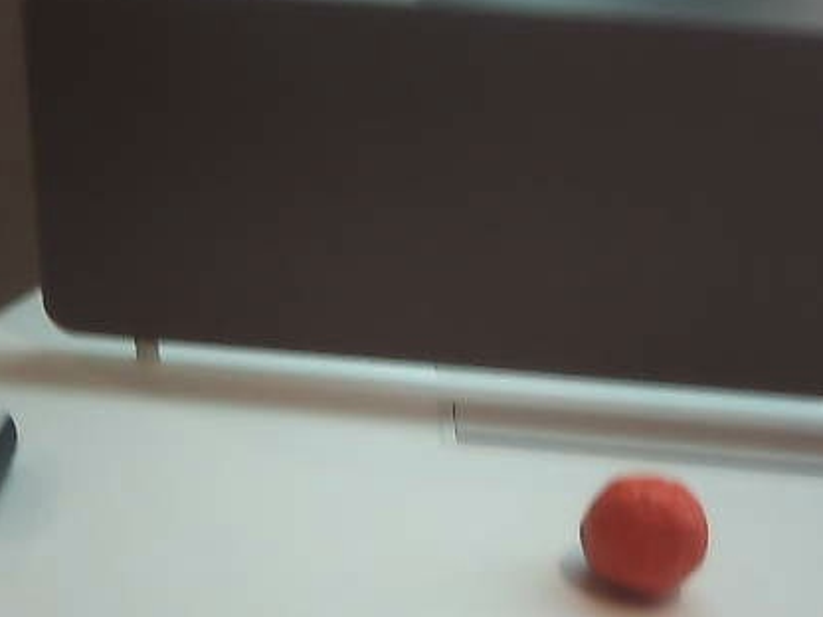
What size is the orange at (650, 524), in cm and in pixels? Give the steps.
Physical size ~ 7.2 cm
Endpoints: (619, 587), (672, 481)
Size in pixels = sqrt((672 - 619)**2 + (587 - 481)**2) = 119 px
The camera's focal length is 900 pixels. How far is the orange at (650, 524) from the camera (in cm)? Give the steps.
Distance from the camera = focal length * physical size / size in pixels = 900 * 7.2 / 119 = 54.5 cm
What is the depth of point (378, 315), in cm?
88.0
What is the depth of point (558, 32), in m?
0.759
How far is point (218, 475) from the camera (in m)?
0.684
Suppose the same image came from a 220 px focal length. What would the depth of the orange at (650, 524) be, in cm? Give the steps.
Distance from the camera = focal length * physical size / size in pixels = 220 * 7.2 / 119 = 13.3 cm
